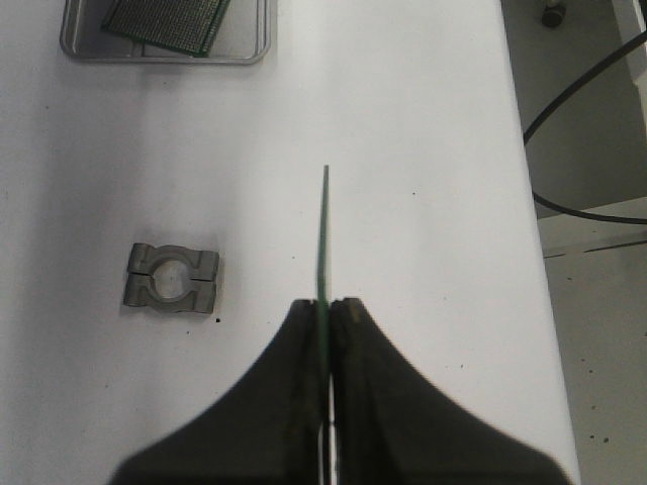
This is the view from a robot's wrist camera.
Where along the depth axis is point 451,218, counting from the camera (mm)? About 334 millimetres from the camera.
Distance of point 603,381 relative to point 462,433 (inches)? Close to 26.4 inches.
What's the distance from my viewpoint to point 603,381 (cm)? 62.2 centimetres.
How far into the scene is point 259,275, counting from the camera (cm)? Maybe 31.7 centimetres.
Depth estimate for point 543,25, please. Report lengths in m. It's about 1.295 metres away.
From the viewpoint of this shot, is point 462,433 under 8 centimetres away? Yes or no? yes
